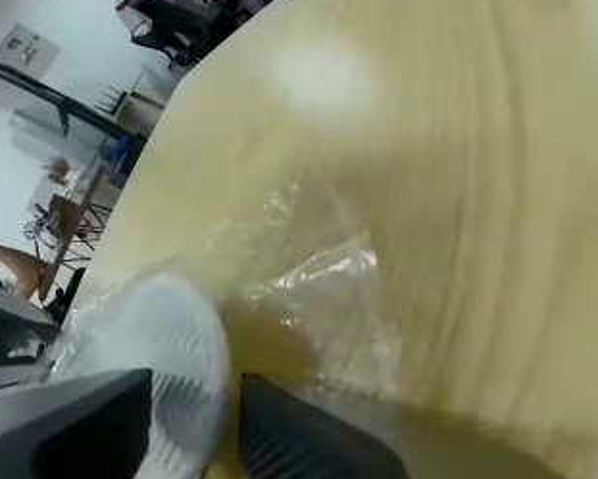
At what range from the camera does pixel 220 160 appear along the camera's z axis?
0.737ft

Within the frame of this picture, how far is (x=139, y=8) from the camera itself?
5.134ft

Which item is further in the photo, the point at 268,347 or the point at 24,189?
the point at 24,189

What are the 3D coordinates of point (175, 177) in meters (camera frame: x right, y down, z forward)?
(-0.125, -0.065, 0.279)

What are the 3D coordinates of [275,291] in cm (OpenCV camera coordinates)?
(-1.0, 2.4, 13.2)

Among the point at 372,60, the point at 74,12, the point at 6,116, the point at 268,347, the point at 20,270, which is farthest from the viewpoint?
the point at 74,12

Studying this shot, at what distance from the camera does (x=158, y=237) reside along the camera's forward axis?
0.248 metres

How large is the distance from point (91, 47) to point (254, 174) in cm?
349.2

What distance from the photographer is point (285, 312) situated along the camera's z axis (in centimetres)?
12.4

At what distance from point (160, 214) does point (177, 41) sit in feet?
9.877

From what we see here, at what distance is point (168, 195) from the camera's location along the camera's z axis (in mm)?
274

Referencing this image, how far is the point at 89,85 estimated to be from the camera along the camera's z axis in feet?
7.241

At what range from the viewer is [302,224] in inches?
5.46

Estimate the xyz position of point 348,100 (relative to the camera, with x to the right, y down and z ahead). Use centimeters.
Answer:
(2.9, -7.2, 15.1)

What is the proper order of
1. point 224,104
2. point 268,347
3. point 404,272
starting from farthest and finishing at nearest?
point 224,104
point 268,347
point 404,272

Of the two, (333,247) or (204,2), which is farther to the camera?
(204,2)

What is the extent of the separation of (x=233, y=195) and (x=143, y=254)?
136 mm

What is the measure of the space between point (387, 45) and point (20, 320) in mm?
299

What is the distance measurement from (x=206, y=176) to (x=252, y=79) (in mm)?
103

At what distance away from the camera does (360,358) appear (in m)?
0.097

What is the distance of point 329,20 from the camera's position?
197 millimetres

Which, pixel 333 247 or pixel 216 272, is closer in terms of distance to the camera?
pixel 333 247

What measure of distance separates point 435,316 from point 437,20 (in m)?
0.139
